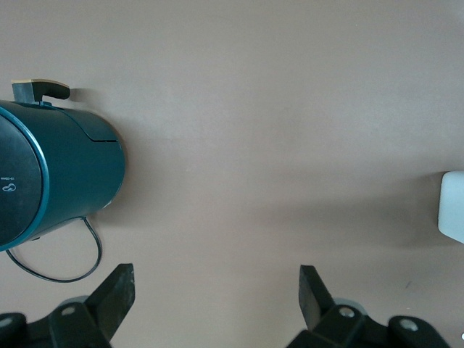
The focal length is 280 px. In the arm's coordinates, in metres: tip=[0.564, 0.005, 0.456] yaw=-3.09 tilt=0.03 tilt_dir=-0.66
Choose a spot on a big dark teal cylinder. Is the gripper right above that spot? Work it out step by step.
Big dark teal cylinder: pixel (58, 174)
Where the gripper would land: (234, 190)
Offset right in the picture ~ -0.245 m
Offset up in the picture ~ 0.054 m
Picture right, in the arm's axes = (cos(yaw), sin(yaw)) = (cos(-3.09), sin(-3.09)) = (-0.999, -0.052)
Picture up, in the arm's axes = (-sin(yaw), cos(yaw)) = (0.052, -0.999)
Move = offset right * picture right + offset up * picture up = -0.245 * (-0.999, -0.052) + 0.054 * (0.052, -0.999) = (0.248, -0.041) m
Target = tip + move = (0.564, 0.005) + (0.248, -0.041) = (0.812, -0.036) m
Distance to move = sqrt(0.248**2 + (-0.041)**2) = 0.251 m
Lined up (within 0.02 m)? 0.251 >= 0.02, so no
